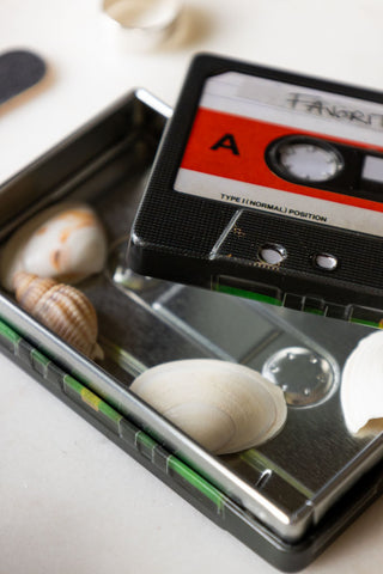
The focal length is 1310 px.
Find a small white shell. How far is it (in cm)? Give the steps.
Position in the image: (214, 402)
Edge pixels: (135, 379), (284, 422)
Size in pixels = sqrt((284 - 135)**2 + (422 - 379)**2) = 155 px
Actual size ~ 3.0 cm
Distance = focal length * actual size / size in pixels = 1310 * 3.0 / 155 = 25.4 cm
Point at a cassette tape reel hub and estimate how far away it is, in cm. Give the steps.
Position in the image: (304, 159)
Edge pixels: (267, 154), (344, 165)
Size in pixels = sqrt((344 - 267)**2 + (165 - 154)**2) = 78 px
Actual size ~ 1.6 cm
Distance = focal length * actual size / size in pixels = 1310 * 1.6 / 78 = 26.9 cm
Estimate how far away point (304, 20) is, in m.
0.337
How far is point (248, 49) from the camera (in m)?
0.329
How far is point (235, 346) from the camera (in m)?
0.268
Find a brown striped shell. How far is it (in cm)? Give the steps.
Position in the image: (60, 311)
Edge pixels: (16, 274), (102, 352)
Size in pixels = sqrt((102 - 16)**2 + (352 - 274)**2) = 116 px
Actual size ~ 2.3 cm
Distance = focal length * actual size / size in pixels = 1310 * 2.3 / 116 = 26.0 cm
